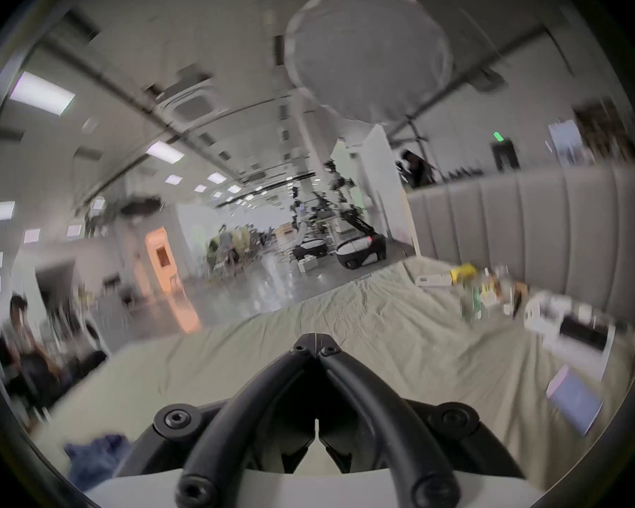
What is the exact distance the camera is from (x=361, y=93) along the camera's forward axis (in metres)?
0.84

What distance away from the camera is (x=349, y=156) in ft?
11.67

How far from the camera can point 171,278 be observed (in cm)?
583.5

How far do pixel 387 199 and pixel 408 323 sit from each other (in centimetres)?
253.6

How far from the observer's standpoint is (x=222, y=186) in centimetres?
646.1

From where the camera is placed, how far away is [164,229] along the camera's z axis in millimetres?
5756

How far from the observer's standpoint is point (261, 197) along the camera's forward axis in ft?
21.23

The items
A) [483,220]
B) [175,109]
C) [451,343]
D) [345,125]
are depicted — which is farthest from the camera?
[345,125]

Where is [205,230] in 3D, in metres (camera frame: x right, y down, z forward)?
(-3.888, -0.819, 6.269)

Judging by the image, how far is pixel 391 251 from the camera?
277.4 cm

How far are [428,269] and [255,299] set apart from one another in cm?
253.7

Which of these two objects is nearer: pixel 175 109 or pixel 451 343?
pixel 451 343

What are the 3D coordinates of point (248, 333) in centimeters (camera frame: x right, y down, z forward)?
(-28.7, 33.3, 76.8)

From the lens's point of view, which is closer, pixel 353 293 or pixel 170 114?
pixel 353 293

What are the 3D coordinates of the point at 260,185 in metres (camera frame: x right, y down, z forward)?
(-1.992, -2.392, 6.629)

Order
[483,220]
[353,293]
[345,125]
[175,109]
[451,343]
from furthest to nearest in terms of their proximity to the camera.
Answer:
[345,125] → [175,109] → [353,293] → [483,220] → [451,343]

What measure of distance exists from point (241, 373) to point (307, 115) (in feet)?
21.68

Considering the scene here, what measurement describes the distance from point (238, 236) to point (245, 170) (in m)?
2.46

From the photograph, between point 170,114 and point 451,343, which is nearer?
point 451,343

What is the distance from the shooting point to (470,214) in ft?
1.84

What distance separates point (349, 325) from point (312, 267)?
2.83 meters

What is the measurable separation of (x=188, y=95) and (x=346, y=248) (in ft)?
10.93

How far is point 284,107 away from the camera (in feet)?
12.88
